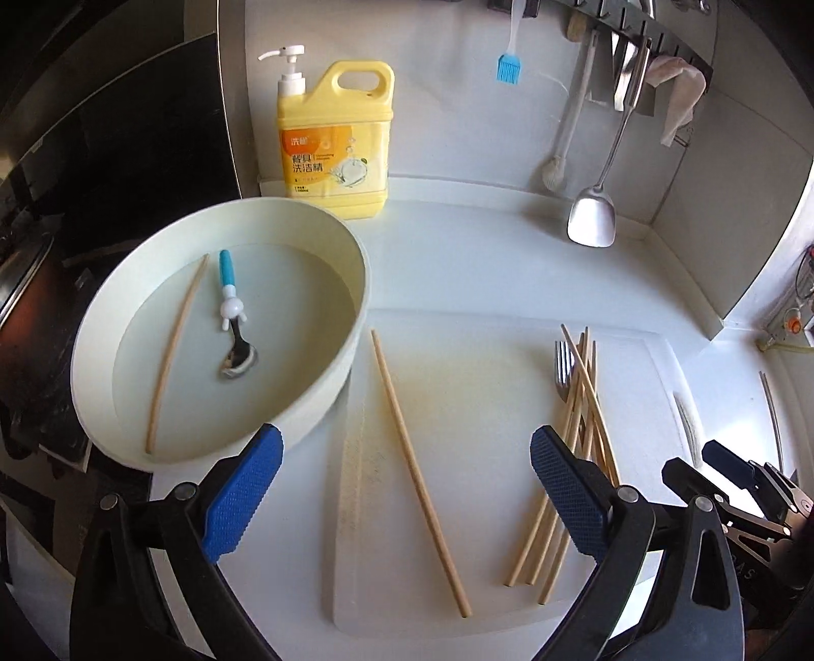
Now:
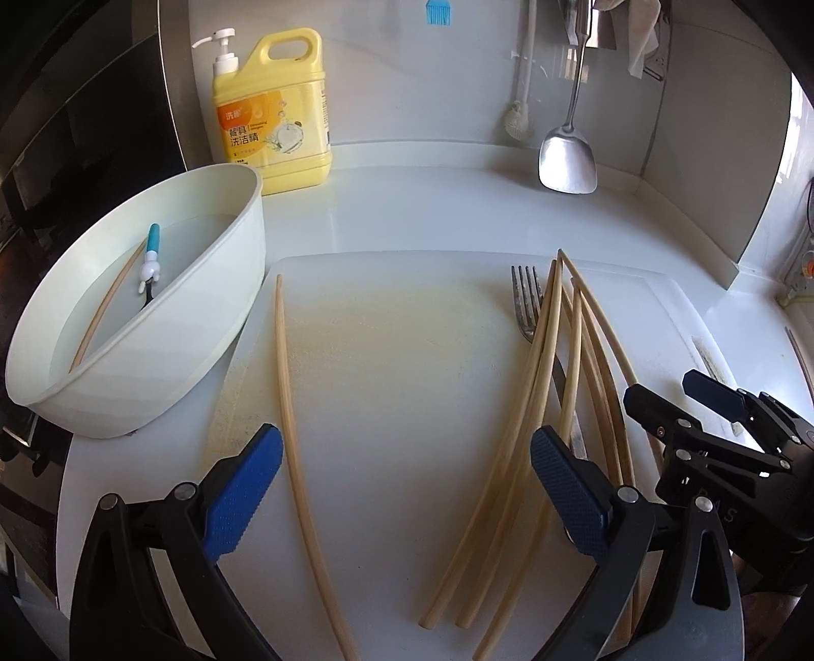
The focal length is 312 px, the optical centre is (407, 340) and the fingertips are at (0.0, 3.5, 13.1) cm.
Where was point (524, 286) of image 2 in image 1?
[562, 358]
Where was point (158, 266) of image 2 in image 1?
[241, 303]
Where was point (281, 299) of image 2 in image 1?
[382, 356]
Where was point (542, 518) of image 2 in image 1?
[564, 535]
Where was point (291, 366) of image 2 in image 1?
[403, 417]
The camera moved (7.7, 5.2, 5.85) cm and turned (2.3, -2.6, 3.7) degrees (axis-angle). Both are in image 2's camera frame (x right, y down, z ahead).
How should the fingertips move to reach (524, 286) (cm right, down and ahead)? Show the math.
In image 1: (562, 358)
Lens distortion: small
Without the rotation = (562, 358) rotated by (-2.3, 2.6, -3.7) degrees = (582, 360)
Parallax in y = 360 − 286 = 74 px
Pixels from centre = 360 − 340 = 20 px
Depth = (focal length × move down − pixels from centre × move ahead) / parallax = (312 × 5.2 − 20 × 5.85) / 74 = (1622.4 − 117) / 74 = 1505.4 / 74 = 20.3 cm
Right of the camera ≈ 8.1 cm
Down from the camera ≈ -3.8 cm
Offset = (right, down, depth) − fingertips = (8.1, -3.8, 20.3) − (0.0, 3.5, 13.1) = (8.1, -7.3, 7.2) cm
Would the fingertips close on that exact spot? no
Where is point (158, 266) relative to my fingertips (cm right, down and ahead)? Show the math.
In image 1: (241, 303)
Lens distortion: too large to triangulate
Estimated depth ≈ 20.4 cm
Right of the camera ≈ -21.8 cm
Down from the camera ≈ -6.5 cm
Offset = (right, down, depth) − fingertips = (-21.8, -6.5, 20.4) − (0.0, 3.5, 13.1) = (-21.8, -10.0, 7.3) cm
Would the fingertips close on that exact spot? no
